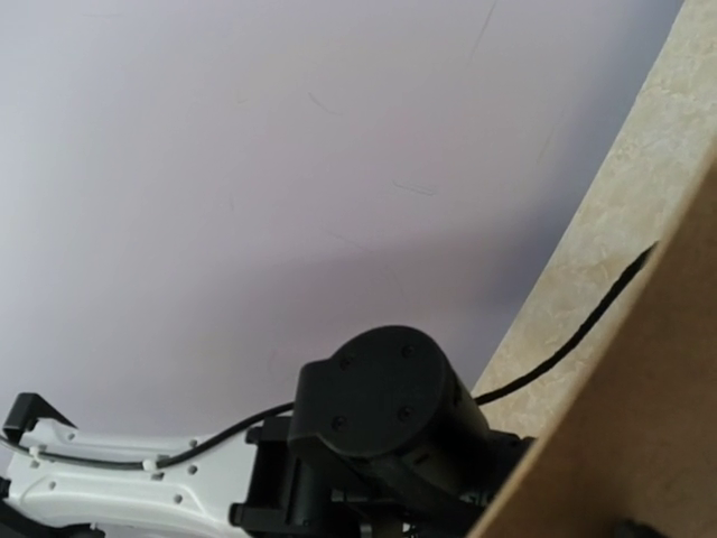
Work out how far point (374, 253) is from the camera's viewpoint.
The depth is 62.9 centimeters.
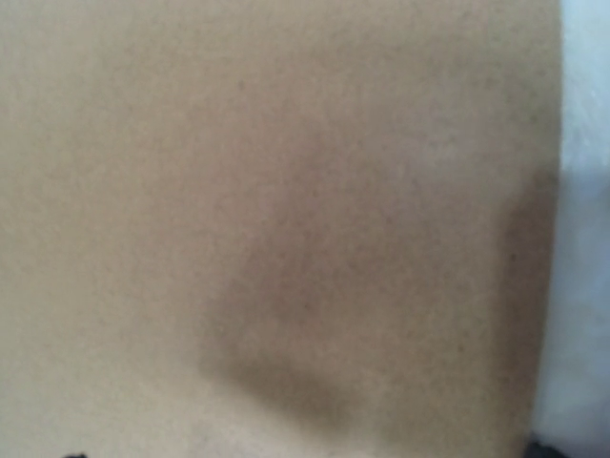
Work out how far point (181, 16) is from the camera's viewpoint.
The depth is 13.4 centimeters.
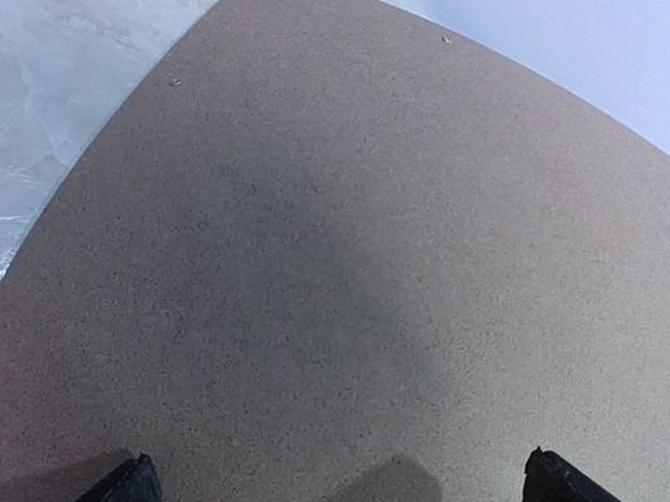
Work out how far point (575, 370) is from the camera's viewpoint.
The depth is 14.4 centimeters.
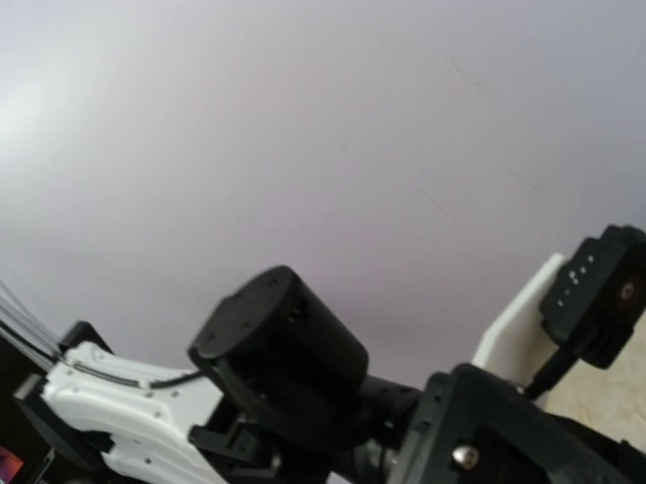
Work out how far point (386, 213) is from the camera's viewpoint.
The depth is 54.6 centimeters.
